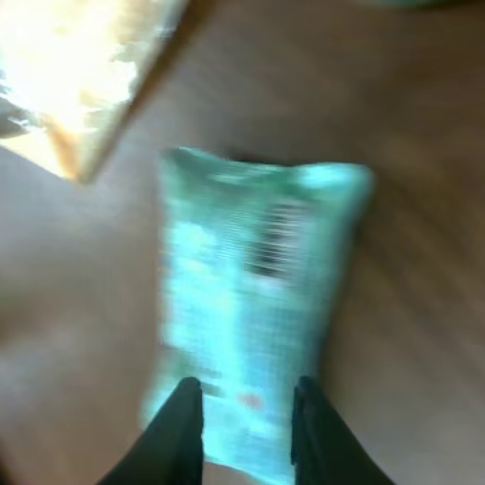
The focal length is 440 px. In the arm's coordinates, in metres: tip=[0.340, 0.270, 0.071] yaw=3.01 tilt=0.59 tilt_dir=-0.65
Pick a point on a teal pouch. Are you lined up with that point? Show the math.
Teal pouch: at (260, 217)
Spot straight below the gripper: (318, 333)
Gap right in the picture ~ -0.017 m
Gap up in the picture ~ 0.036 m
Picture right, in the arm's axes = (cos(yaw), sin(yaw)) = (cos(3.01), sin(3.01)) = (-0.991, 0.131)
Picture up, in the arm's axes = (-sin(yaw), cos(yaw)) = (-0.131, -0.991)
Move = gap right * picture right + gap up * picture up = -0.017 * (-0.991, 0.131) + 0.036 * (-0.131, -0.991) = (0.012, -0.038) m
Target = tip + move = (0.340, 0.270) + (0.012, -0.038) = (0.352, 0.232) m
Distance to move = sqrt(0.012**2 + (-0.038)**2) = 0.040 m
Lined up (within 0.02 m)? 0.040 >= 0.02, so no
